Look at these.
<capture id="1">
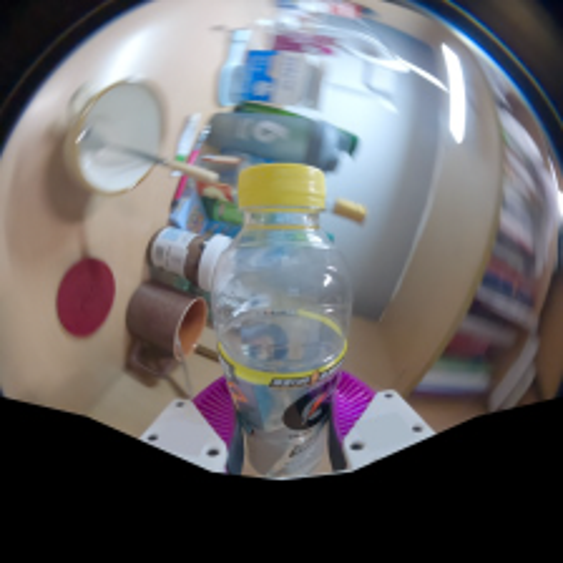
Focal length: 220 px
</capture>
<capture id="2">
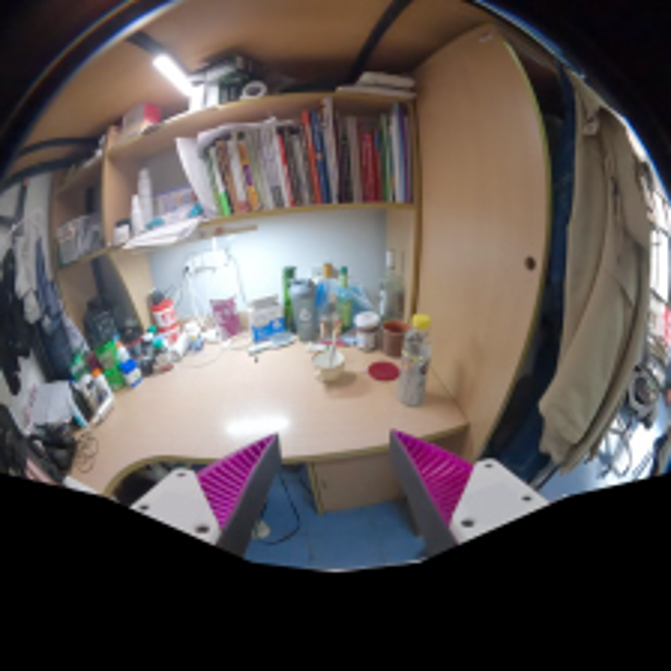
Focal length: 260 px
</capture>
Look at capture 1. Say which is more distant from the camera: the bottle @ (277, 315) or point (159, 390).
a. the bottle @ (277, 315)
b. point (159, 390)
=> b
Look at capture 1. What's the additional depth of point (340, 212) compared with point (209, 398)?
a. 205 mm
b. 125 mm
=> a
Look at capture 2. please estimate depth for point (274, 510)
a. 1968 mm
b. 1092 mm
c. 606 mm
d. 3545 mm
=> b
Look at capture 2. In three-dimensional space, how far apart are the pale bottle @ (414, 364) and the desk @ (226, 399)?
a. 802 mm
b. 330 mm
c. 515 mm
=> c
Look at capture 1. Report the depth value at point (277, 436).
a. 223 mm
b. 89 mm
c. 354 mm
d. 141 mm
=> b
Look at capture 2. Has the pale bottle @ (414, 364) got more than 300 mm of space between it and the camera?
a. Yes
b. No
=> a
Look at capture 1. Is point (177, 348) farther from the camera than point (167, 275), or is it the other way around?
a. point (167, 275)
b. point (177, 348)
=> a
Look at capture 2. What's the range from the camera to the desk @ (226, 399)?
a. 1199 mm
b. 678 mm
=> b
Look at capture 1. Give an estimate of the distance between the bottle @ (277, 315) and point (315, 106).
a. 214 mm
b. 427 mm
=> b
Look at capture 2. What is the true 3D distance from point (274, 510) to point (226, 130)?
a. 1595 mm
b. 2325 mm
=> a
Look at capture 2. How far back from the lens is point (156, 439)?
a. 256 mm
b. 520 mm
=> b
